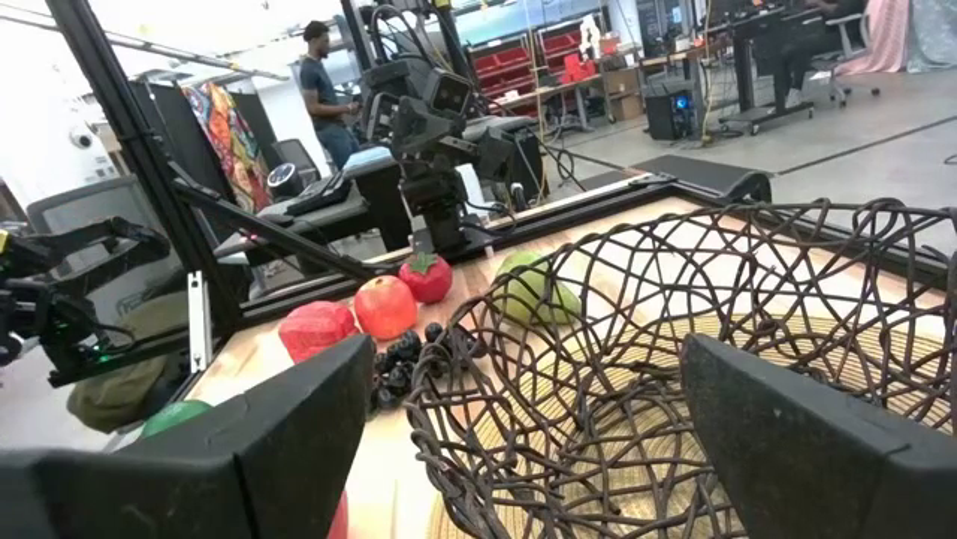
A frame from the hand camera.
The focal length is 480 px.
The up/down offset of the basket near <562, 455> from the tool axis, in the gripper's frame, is 159 mm down.
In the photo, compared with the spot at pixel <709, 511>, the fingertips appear higher.
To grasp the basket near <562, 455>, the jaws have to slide right.
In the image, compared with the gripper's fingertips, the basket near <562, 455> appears lower.
